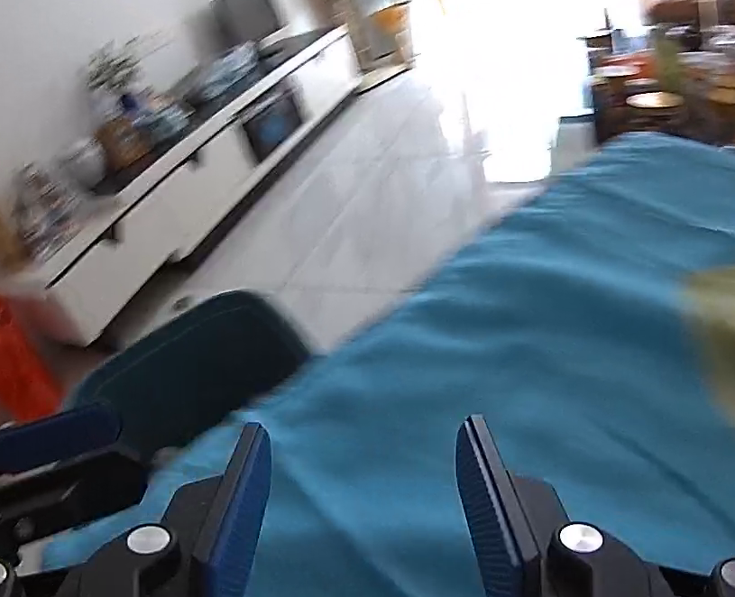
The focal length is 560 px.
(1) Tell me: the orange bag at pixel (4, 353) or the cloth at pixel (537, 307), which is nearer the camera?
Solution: the cloth
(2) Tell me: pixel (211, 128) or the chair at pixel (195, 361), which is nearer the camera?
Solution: the chair at pixel (195, 361)
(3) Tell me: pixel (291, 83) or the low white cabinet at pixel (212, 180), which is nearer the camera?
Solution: the low white cabinet at pixel (212, 180)
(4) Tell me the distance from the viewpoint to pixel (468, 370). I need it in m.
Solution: approximately 0.230 meters
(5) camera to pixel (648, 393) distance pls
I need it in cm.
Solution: approximately 19.4 centimeters
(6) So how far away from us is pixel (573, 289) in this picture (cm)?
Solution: approximately 24.3 centimeters
